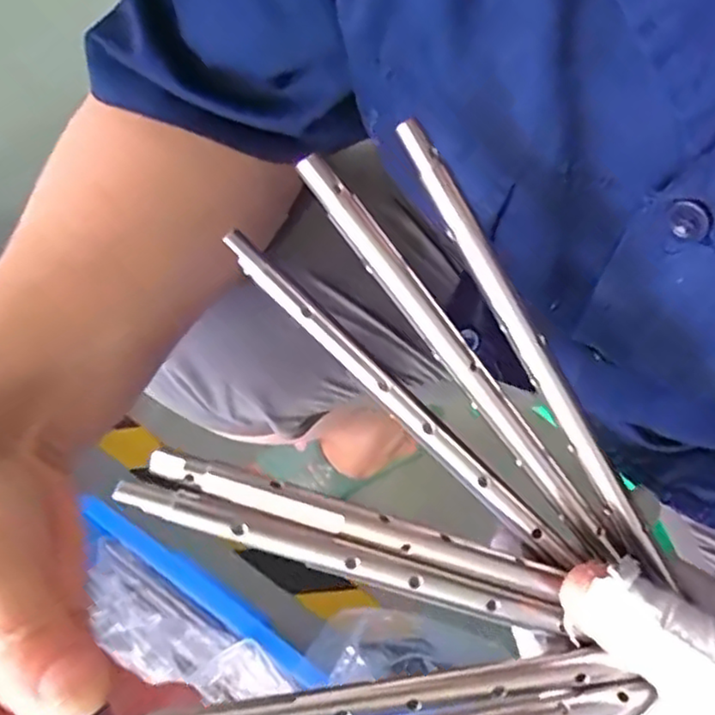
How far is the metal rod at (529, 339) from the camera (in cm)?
20.1
